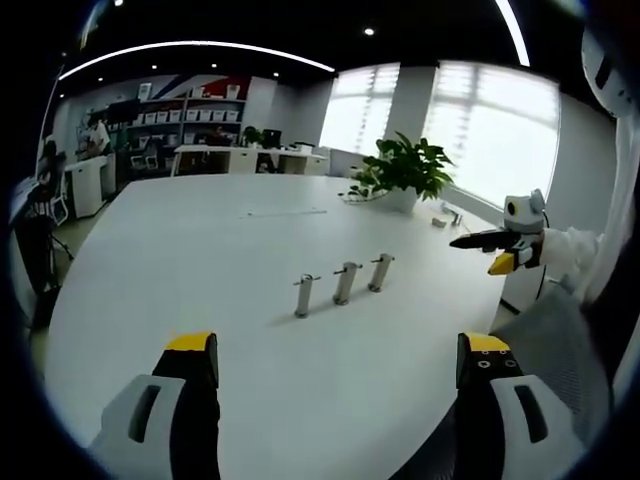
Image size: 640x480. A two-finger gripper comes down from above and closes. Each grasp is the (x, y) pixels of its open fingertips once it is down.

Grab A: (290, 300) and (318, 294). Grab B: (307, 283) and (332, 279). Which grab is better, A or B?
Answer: A

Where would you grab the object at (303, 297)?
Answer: [[297, 286], [311, 307]]

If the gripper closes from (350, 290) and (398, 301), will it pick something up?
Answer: No

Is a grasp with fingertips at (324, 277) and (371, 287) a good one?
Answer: Yes

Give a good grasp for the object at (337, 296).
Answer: [[321, 292], [362, 275]]

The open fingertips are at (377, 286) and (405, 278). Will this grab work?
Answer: No

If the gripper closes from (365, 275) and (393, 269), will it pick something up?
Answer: Yes

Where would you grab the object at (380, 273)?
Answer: [[366, 274], [391, 269]]

